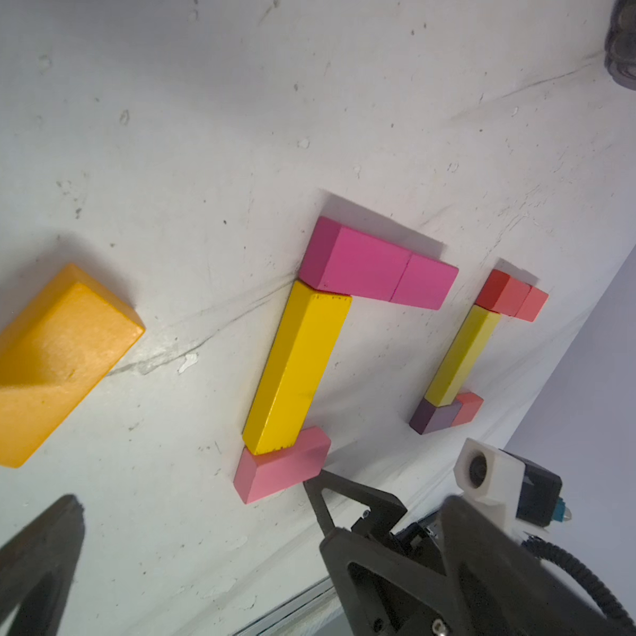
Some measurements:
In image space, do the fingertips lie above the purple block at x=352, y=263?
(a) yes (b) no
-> b
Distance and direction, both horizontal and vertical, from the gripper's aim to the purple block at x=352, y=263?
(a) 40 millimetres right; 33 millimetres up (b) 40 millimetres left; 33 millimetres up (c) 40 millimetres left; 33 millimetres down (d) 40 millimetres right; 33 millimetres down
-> a
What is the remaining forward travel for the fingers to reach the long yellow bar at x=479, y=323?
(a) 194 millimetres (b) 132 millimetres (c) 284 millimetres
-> a
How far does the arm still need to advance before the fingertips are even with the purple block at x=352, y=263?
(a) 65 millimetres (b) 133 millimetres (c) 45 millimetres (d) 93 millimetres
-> d
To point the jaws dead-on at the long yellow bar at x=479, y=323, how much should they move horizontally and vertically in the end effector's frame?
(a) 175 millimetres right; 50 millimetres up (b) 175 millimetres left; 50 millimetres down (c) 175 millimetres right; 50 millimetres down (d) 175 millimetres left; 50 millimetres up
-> c
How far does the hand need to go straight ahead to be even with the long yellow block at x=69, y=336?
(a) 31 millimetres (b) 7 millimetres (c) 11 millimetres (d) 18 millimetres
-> a
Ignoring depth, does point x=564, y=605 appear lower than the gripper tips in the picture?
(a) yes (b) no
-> a
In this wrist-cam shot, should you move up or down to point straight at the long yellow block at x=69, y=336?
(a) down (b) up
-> b
